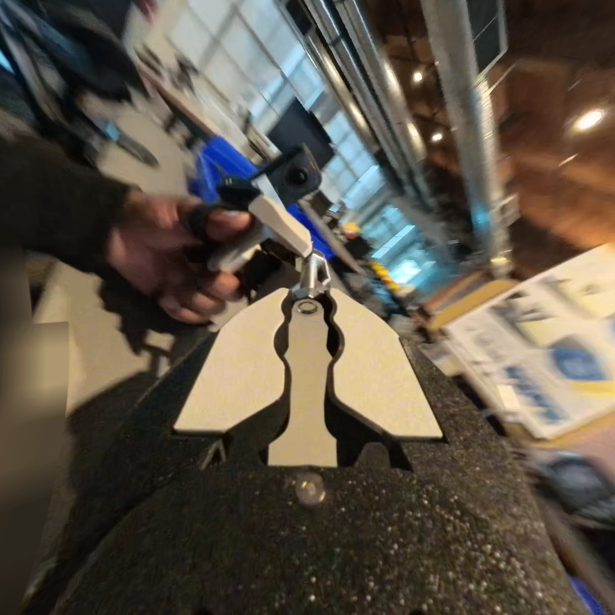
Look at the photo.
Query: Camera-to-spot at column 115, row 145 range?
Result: 393 millimeters
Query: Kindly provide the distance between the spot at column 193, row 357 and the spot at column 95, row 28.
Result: 501 millimeters
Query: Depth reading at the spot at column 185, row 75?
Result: 1733 millimeters
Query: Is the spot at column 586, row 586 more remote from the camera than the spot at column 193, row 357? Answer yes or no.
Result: yes
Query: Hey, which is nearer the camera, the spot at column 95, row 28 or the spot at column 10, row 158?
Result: the spot at column 10, row 158
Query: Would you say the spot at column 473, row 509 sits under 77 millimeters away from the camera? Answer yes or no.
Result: yes
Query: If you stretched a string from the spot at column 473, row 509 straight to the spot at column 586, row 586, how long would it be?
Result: 1899 millimeters
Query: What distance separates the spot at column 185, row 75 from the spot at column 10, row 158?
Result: 2235 millimeters
